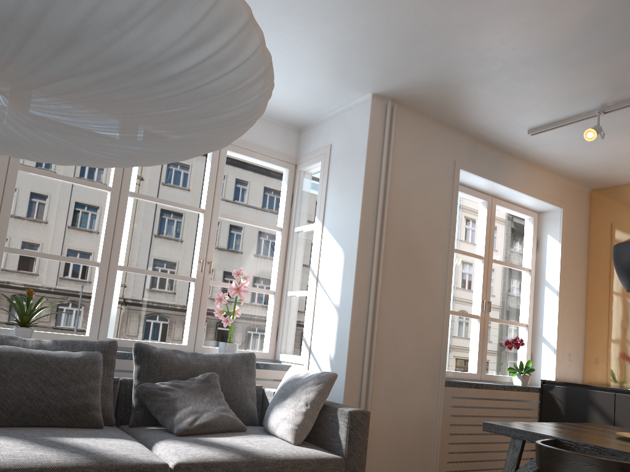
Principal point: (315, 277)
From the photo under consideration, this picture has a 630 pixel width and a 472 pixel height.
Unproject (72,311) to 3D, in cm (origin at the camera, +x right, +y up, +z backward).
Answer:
(-2335, -338, -5247)

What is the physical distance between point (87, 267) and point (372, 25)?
55.1 meters

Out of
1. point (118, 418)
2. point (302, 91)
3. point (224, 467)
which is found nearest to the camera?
point (224, 467)

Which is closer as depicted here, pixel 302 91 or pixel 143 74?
pixel 143 74

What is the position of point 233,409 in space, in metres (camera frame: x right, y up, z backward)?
(-0.50, -0.82, -3.37)

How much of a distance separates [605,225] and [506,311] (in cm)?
4656

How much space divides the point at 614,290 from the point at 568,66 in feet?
8.56

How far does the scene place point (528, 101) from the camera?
3746 millimetres

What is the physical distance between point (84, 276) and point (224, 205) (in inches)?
602

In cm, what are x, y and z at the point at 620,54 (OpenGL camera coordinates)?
(174, 127, -310)

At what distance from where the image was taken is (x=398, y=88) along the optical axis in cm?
375

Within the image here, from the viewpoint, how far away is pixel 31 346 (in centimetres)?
290

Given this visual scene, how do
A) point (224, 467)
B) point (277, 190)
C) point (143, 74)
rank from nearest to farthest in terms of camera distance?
point (143, 74), point (224, 467), point (277, 190)

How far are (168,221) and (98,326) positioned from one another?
51.5 metres

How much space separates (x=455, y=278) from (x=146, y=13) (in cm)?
4964

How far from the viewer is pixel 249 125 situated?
1.53 metres

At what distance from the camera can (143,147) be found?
4.98 ft

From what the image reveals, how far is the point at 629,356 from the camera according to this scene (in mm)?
4880

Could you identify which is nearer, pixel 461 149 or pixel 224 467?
pixel 224 467

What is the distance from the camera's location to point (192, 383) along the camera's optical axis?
3191 millimetres

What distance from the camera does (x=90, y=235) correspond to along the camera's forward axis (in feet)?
176

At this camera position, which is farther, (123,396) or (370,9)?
(123,396)

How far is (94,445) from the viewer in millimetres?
2411
